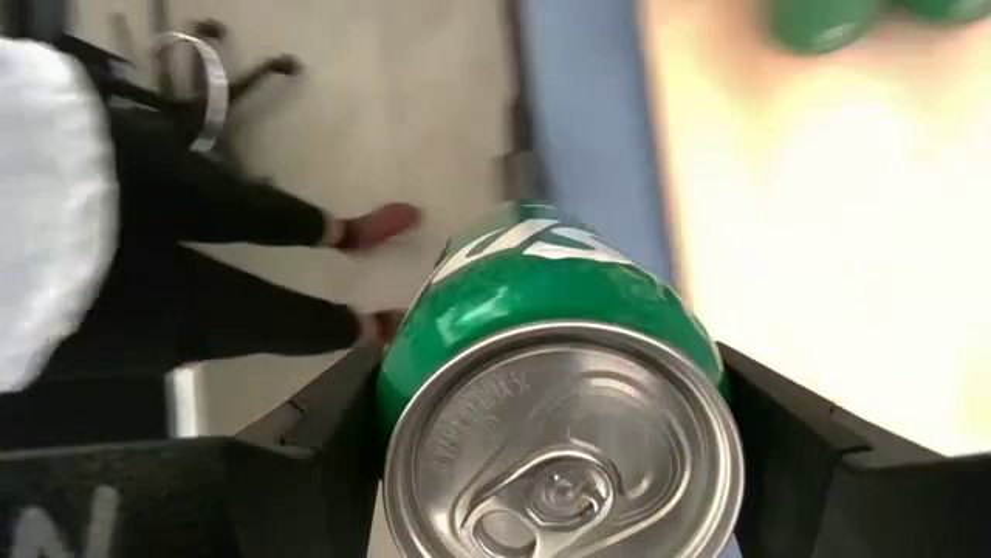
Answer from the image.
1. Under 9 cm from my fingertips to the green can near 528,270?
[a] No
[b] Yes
[b]
